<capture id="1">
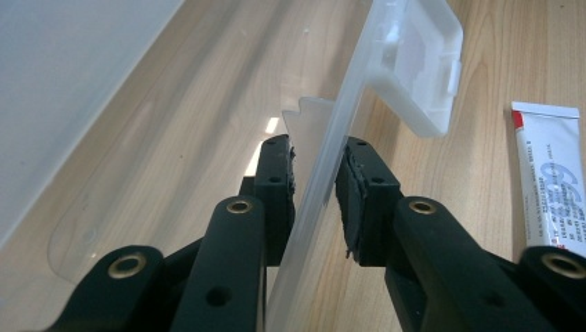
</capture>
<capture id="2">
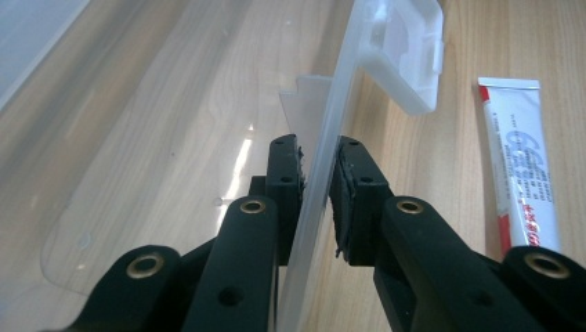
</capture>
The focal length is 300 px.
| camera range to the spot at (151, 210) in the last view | 192 millimeters |
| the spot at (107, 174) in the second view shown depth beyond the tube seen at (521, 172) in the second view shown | 55 millimeters |
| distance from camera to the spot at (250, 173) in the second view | 195 millimeters |
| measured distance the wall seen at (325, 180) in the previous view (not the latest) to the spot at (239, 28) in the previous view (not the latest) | 220 millimeters |
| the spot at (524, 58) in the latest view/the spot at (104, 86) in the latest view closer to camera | The spot at (524, 58) in the latest view |
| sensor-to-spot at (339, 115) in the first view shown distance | 101 millimeters |
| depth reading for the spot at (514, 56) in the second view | 207 millimeters |
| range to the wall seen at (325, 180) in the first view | 93 millimeters |
